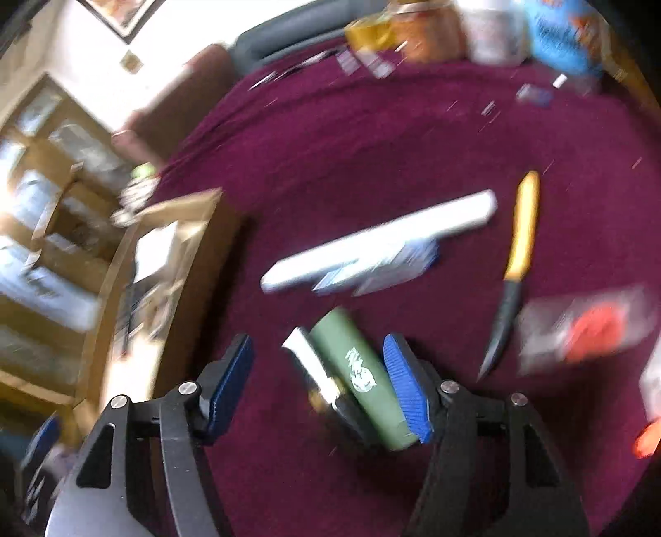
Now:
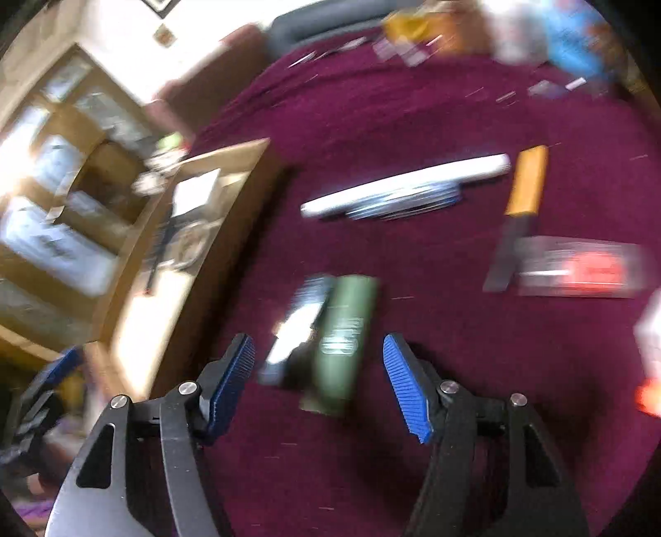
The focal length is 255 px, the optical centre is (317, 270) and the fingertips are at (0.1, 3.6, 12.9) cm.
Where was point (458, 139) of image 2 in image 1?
[436, 172]
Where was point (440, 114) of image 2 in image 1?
[413, 138]
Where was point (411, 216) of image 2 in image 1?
[388, 289]
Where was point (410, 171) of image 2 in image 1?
[384, 221]
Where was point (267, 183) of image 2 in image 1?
[225, 239]
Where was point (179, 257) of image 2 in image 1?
[148, 320]
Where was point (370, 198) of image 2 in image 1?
[339, 265]
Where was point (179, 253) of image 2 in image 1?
[147, 317]
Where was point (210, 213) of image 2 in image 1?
[172, 274]
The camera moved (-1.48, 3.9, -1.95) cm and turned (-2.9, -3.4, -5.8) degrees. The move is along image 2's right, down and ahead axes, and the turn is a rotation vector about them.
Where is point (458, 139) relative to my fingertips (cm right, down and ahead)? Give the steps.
Match in image 1: (436, 172)
Lens distortion: too large to triangulate
Estimated depth ≈ 15.8 cm
Right of the camera ≈ 11.1 cm
Down from the camera ≈ -10.3 cm
Offset = (right, down, depth) − fingertips = (11.1, -10.3, 15.8) − (0.1, 3.6, 12.9) = (11.0, -13.9, 2.9) cm
Would closing now pinch that exact spot? no
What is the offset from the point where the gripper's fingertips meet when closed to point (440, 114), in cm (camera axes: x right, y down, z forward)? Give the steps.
Match in image 1: (413, 138)
Lens distortion: too large to triangulate
Estimated depth ≈ 17.7 cm
Right of the camera ≈ 11.0 cm
Down from the camera ≈ -14.0 cm
Offset = (right, down, depth) − fingertips = (11.0, -14.0, 17.7) − (0.1, 3.6, 12.9) = (10.9, -17.6, 4.8) cm
Would closing now pinch that exact spot? no
